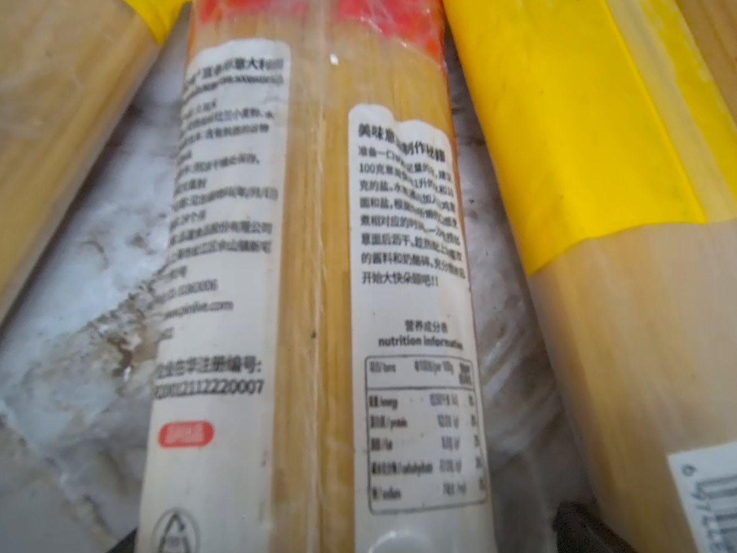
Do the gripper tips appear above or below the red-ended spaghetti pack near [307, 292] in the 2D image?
below
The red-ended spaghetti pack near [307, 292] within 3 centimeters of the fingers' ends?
nope
